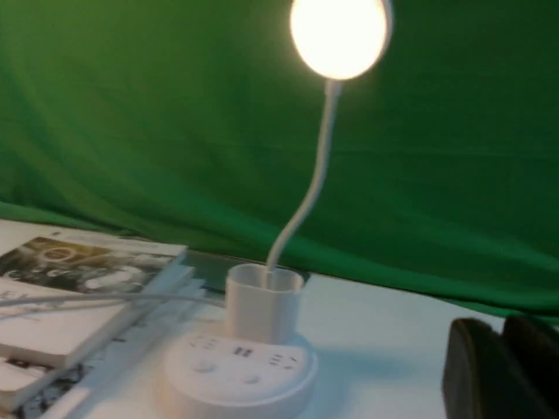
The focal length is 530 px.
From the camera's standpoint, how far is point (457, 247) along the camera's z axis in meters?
0.673

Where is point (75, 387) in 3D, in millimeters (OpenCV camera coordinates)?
(-173, 152, 457)

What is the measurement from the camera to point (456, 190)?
2.182ft

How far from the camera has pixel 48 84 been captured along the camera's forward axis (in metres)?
0.800

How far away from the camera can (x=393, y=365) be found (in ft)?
1.775

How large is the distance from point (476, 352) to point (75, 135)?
2.618ft

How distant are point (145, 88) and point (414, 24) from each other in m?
0.374

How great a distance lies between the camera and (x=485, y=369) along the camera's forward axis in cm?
8.7

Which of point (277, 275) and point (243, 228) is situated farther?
point (243, 228)

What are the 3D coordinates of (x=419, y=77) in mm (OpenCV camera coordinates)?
(171, -162, 644)

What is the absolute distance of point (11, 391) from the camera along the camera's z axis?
407 mm

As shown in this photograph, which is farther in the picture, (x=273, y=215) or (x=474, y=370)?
(x=273, y=215)

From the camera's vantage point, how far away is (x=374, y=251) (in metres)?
0.718

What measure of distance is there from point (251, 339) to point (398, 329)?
21.0 centimetres

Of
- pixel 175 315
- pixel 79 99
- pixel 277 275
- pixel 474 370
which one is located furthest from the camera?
pixel 79 99

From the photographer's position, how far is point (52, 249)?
62.9 centimetres

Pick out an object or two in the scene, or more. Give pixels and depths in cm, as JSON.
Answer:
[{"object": "lamp", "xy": [240, 373], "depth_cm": 44.7}]

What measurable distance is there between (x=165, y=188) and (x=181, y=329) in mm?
269
